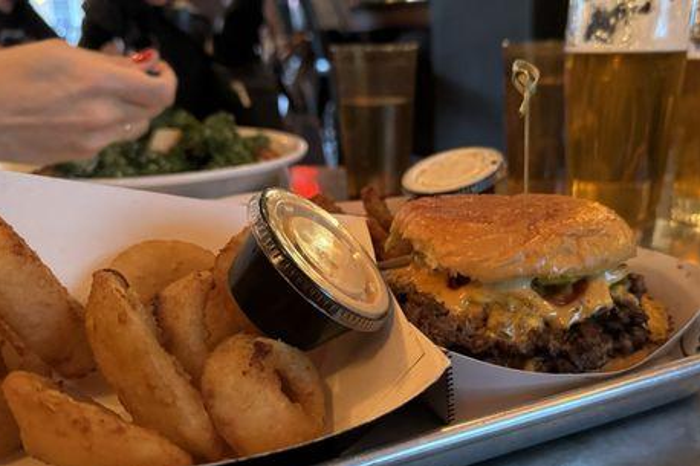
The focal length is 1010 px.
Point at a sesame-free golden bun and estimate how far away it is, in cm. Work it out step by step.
Position in the image: (512, 237)
Edges: (393, 231), (635, 243)
Size in pixels = √((635 - 393)² + (243 - 231)²) = 242 px
True size ≈ 10.8 cm
Distance from the camera = focal length × true size / size in pixels = 1010 × 10.8 / 242 = 45.1 cm
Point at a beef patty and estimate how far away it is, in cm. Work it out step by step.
Position in the image: (541, 341)
Edges: (407, 317), (651, 344)
Size in pixels = √((651 - 407)² + (344 - 317)²) = 245 px
True size ≈ 10.8 cm
Distance from the camera = focal length × true size / size in pixels = 1010 × 10.8 / 245 = 44.5 cm
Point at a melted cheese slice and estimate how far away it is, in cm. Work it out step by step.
Position in the image: (508, 301)
Edges: (388, 278), (612, 306)
Size in pixels = √((612 - 388)² + (306 - 278)²) = 226 px
True size ≈ 9.8 cm
Distance from the camera = focal length × true size / size in pixels = 1010 × 9.8 / 226 = 43.8 cm
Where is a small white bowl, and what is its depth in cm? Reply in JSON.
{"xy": [210, 176], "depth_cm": 78.2}
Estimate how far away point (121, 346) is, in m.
0.379
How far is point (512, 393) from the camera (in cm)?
41.7
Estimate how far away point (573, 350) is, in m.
0.441
